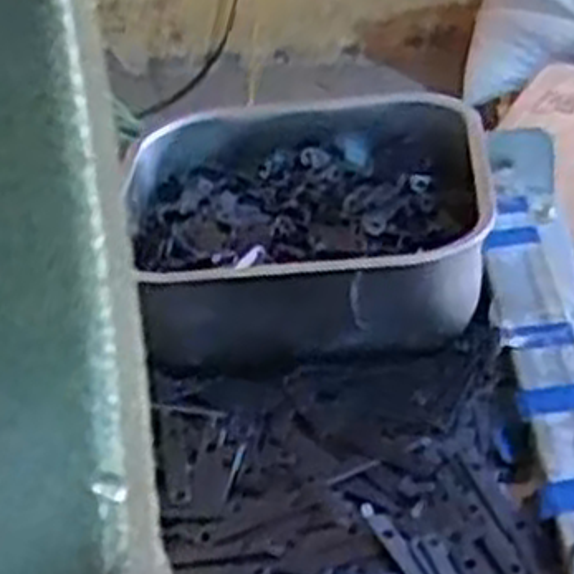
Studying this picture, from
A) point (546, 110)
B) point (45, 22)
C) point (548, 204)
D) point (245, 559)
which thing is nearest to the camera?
point (45, 22)

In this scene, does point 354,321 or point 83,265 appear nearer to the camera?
point 83,265

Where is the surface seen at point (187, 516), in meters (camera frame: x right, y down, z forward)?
(-0.038, 0.089, 0.506)

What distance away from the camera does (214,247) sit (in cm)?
60.5

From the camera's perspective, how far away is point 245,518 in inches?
19.69

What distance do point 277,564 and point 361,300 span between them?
0.413ft

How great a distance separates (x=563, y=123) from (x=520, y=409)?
1.773 m

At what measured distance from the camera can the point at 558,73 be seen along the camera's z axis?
7.888 feet

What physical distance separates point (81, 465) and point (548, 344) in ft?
1.382

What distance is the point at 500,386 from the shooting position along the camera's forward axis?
1.793 ft

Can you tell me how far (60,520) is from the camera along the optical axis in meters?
0.152

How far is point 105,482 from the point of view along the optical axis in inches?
6.00

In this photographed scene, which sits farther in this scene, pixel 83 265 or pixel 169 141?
pixel 169 141

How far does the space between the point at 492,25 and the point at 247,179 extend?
2073mm

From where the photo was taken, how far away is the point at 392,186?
65.8 cm

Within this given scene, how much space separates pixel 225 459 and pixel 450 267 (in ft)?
0.400

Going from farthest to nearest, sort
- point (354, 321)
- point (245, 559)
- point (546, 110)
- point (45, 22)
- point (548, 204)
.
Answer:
point (546, 110), point (548, 204), point (354, 321), point (245, 559), point (45, 22)

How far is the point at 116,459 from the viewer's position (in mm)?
153

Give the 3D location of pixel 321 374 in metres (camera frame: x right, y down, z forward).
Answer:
(0.015, 0.038, 0.567)

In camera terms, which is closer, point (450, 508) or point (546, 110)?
point (450, 508)

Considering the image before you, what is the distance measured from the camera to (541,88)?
2350mm

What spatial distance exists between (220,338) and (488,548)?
16.1 cm

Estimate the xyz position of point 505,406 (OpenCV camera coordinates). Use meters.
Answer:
(0.090, 0.049, 0.536)
